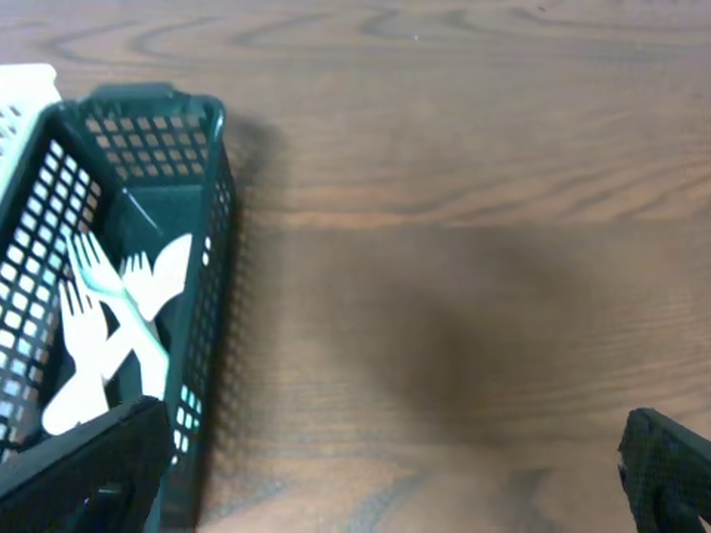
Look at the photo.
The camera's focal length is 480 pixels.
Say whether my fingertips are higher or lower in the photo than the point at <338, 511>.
Higher.

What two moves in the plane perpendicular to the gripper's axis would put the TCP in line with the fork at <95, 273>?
20.7 cm to the left, then 7.1 cm down.

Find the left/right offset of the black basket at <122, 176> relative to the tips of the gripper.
21.9 cm to the left.

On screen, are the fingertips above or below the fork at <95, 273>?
Below.

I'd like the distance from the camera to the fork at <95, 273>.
33.0 cm.

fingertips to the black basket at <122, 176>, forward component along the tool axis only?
30.4 cm.

